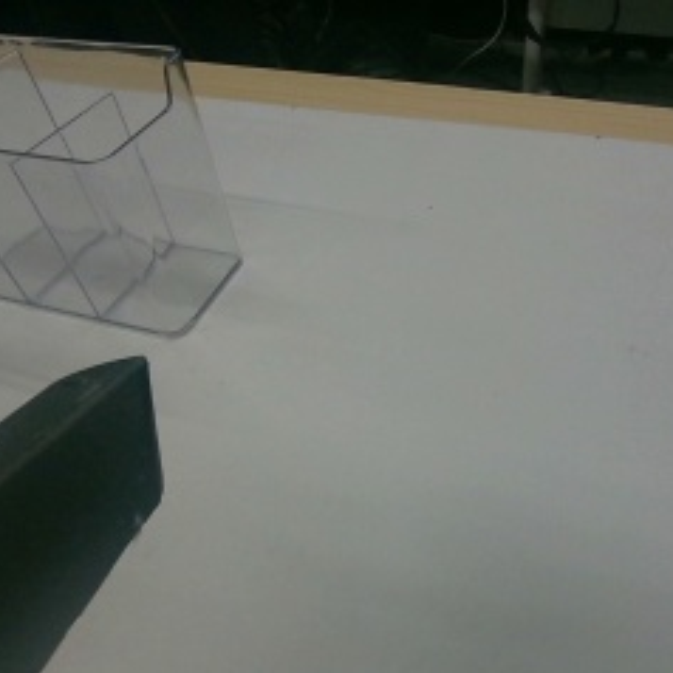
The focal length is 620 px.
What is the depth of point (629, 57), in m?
1.891
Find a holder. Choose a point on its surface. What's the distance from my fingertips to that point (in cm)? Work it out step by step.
Where the fingertips would meet: pixel (445, 385), depth: about 11.2 cm
Holder: pixel (41, 182), depth: about 21.7 cm
Forward = object depth - fingertip depth = 21.7 - 11.2 = 10.5 cm
Right of the fingertips: about -13.6 cm
Down from the fingertips: about -6.5 cm
Straight-line distance = sqrt(forward^2 + right^2 + down^2) = sqrt(10.5^2 + (-13.6)^2 + (-6.5)^2) = 18.4 cm
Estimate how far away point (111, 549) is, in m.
0.073
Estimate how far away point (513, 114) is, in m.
0.425
